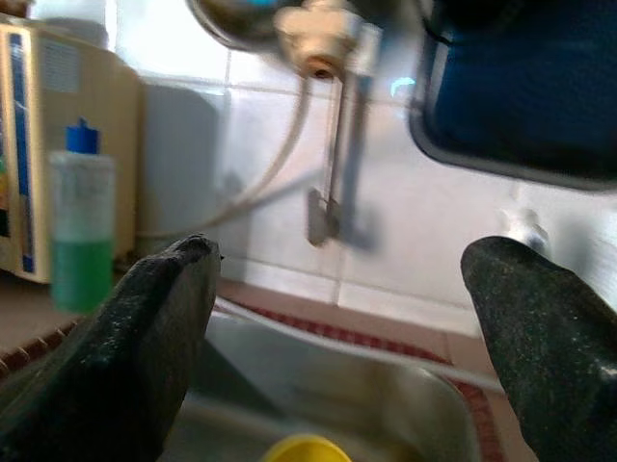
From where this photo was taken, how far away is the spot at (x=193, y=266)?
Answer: 8.0 centimetres
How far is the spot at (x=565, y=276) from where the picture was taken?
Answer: 7.3 centimetres
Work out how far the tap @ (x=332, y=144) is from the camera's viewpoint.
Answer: 46.9 centimetres
